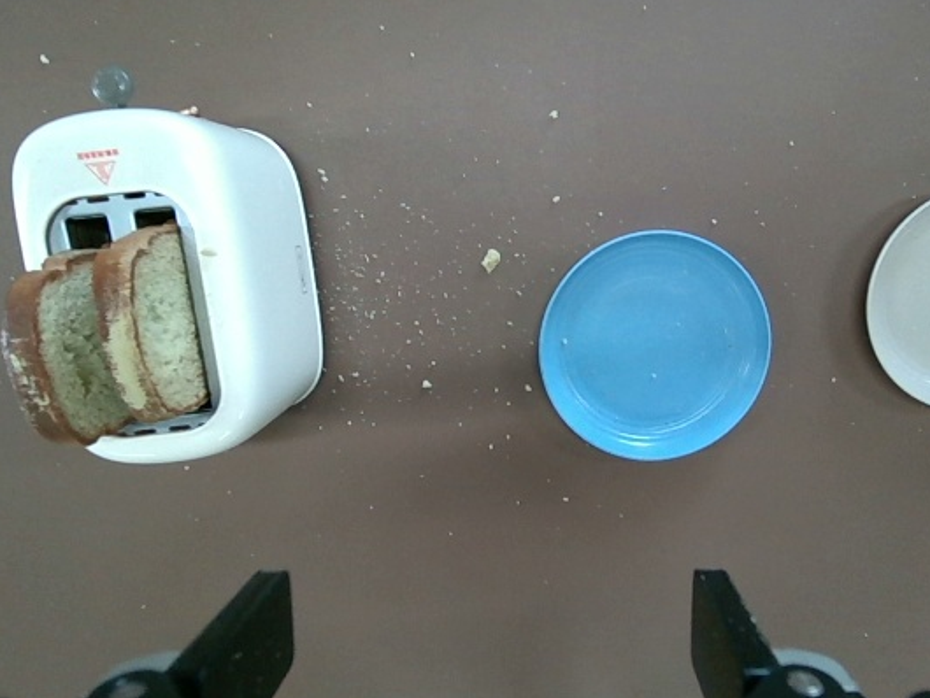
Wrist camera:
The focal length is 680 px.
Input: To centre the blue plate seen at (655, 334), which direction would be productive to pan, left or right?
(1) left (2) right
Output: 2
Input: If you ran np.fliplr on the photo, which side would the white toaster appear on, left or right?
(1) right (2) left
Output: 1
